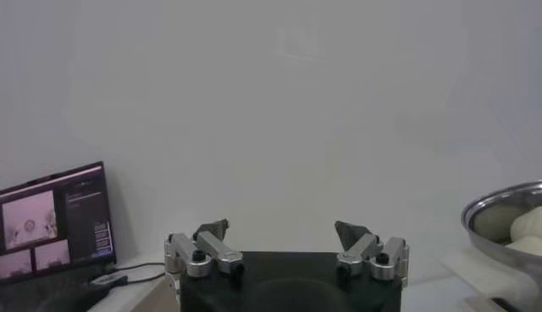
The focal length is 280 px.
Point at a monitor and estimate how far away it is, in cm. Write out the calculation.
Pixel: (55, 218)
Edges: (42, 178), (61, 271)
Apparent size = √((61 − 42)² + (271 − 178)²) = 95 px
Actual size ≈ 22.7 cm
Depth = focal length × actual size ÷ apparent size = 280 × 22.7 ÷ 95 = 66.9 cm
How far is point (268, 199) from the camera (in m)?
0.647
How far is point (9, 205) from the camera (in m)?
0.691
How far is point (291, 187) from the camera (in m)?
0.641
